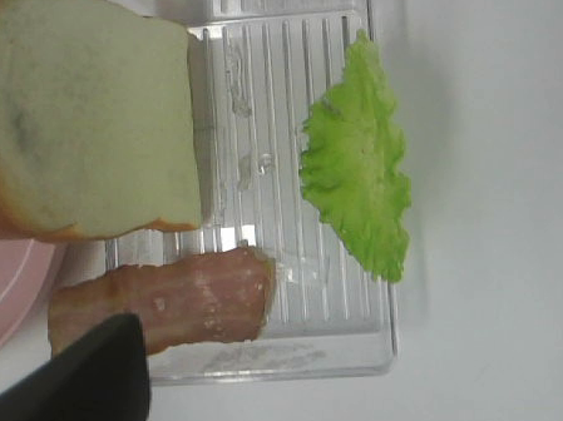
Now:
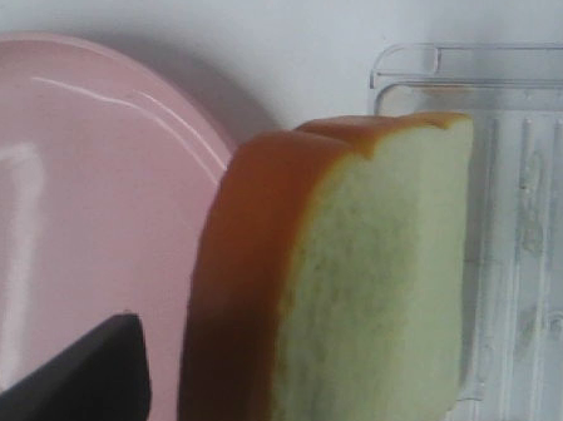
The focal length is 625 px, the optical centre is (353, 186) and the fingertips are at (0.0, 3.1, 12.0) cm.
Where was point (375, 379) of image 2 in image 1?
[80, 139]
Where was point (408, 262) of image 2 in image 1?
[108, 82]
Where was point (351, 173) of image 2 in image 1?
out of view
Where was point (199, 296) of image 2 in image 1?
out of view
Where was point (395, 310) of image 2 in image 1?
[98, 108]
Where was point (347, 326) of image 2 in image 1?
[46, 90]
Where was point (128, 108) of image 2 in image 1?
out of view
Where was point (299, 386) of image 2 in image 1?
[4, 103]
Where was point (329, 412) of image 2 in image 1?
[34, 134]
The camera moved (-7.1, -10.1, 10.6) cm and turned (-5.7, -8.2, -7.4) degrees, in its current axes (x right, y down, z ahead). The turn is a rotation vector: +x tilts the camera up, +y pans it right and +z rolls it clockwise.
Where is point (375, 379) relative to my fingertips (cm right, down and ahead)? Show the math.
Match in image 1: (80, 139)
Lens distortion: small
With the camera's turn undone = (80, 139) rotated by (5.7, 8.2, 7.4) degrees = (189, 52)
Parallax in y = 52 - 379 = -327 px
Pixels from centre = 52 - 186 = -134 px
Depth = (focal length * move down - pixels from centre * move ahead) / parallax = (625 * (-10.1) - (-134) * 10.6) / (-327) = (-6312.5 - (-1420.4)) / (-327) = -4892.1 / (-327) = 15.0 cm
Right of the camera = (x - centre x) * depth / focal length = (375 - 353) * 15.0 / 625 = 0.5 cm
Down from the camera = (y - centre y) * depth / focal length = (379 - 186) * 15.0 / 625 = 4.6 cm
Offset = (right, down, depth) - fingertips = (0.5, 4.6, 15.0) - (0.0, 3.1, 12.0) = (0.5, 1.5, 3.0) cm
Would closing now pinch that exact spot? no
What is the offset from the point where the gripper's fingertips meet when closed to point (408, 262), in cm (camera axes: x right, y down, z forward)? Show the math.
Match in image 1: (108, 82)
Lens distortion: small
With the camera's turn undone = (108, 82) rotated by (5.7, 8.2, 7.4) degrees = (221, -2)
Parallax in y = -2 - 262 = -264 px
Pixels from centre = -2 - 186 = -188 px
Depth = (focal length * move down - pixels from centre * move ahead) / parallax = (625 * (-10.1) - (-188) * 10.6) / (-264) = (-6312.5 - (-1992.8)) / (-264) = -4319.7 / (-264) = 16.4 cm
Right of the camera = (x - centre x) * depth / focal length = (408 - 353) * 16.4 / 625 = 1.4 cm
Down from the camera = (y - centre y) * depth / focal length = (262 - 186) * 16.4 / 625 = 2.0 cm
Offset = (right, down, depth) - fingertips = (1.4, 2.0, 16.4) - (0.0, 3.1, 12.0) = (1.4, -1.1, 4.4) cm
Would closing now pinch that exact spot? no
